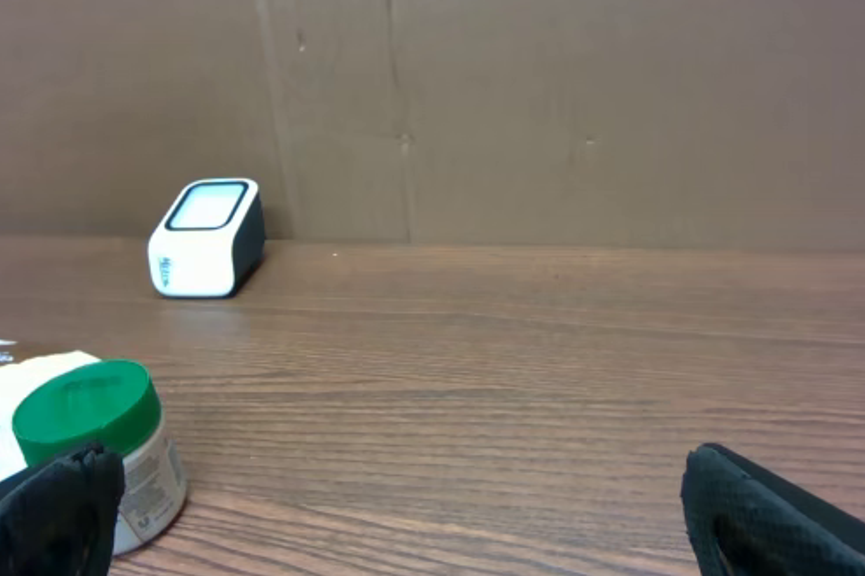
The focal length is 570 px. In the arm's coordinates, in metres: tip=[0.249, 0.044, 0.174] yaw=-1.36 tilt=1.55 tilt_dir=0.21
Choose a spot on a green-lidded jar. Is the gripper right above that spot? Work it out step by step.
Green-lidded jar: at (97, 405)
Spot straight below the gripper: below the image
Gap right in the image ≈ -0.169 m
Gap up in the image ≈ 0.154 m
Image right, in the arm's axes = (cos(yaw), sin(yaw)) = (cos(-1.36), sin(-1.36)) = (0.209, -0.978)
Image up, in the arm's axes = (-sin(yaw), cos(yaw)) = (0.978, 0.209)
Move = gap right × image right + gap up × image up = -0.169 × (0.209, -0.978) + 0.154 × (0.978, 0.209) = (0.115, 0.197) m
New position = tip + move = (0.249, 0.044) + (0.115, 0.197) = (0.364, 0.241) m
Length of the move = √(0.115² + 0.197²) = 0.228 m
Lined up (within 0.02 m)? 0.228 ≥ 0.02, so no
